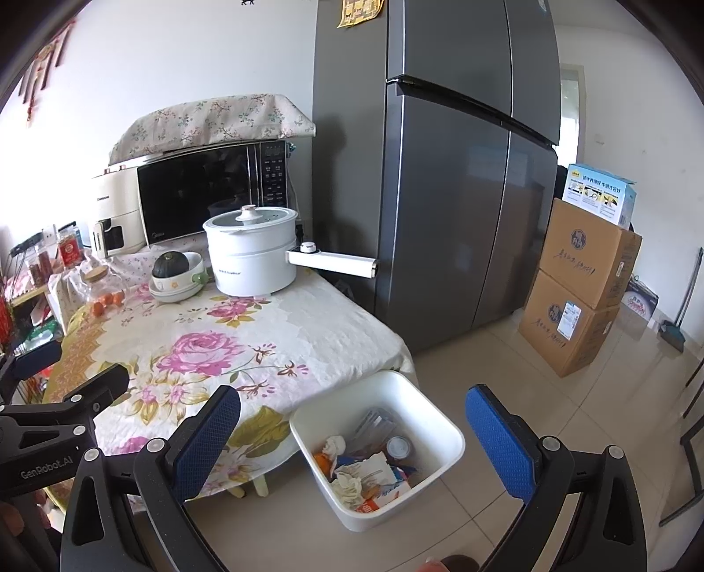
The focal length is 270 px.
distance camera the grey fridge at <462, 176>
(a) 7.7 in (b) 23.5 in (c) 13.5 in (d) 41.0 in
(b)
Guess how far the white trash bin at <444, 449> is from the lens.
(a) 15.8 in (b) 7.6 in (c) 32.9 in
(a)
What's the camera depth reading for the can at <369, 471>?
(a) 43.1 in (b) 10.7 in (c) 27.1 in (d) 17.0 in
(d)
Give me the direct distance from the can at <369, 471> to pixel <251, 532>.
(a) 4.6 in (b) 7.5 in (c) 2.8 in (d) 12.2 in
(d)
How far away does pixel <434, 495> sit from the point where this was shot?
(a) 19.7 in (b) 10.5 in
(a)
